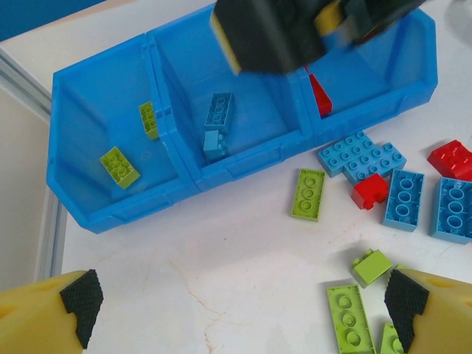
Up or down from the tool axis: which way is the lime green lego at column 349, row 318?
Down.

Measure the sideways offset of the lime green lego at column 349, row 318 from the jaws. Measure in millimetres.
109 mm right.

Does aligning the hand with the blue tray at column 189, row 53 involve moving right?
No.

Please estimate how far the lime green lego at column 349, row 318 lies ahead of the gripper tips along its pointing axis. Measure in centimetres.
12.6 cm.

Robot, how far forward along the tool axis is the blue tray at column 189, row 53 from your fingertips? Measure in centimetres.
43.0 cm.

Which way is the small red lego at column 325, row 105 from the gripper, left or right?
Right.

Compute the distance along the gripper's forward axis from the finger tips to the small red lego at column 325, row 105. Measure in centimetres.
32.7 cm.

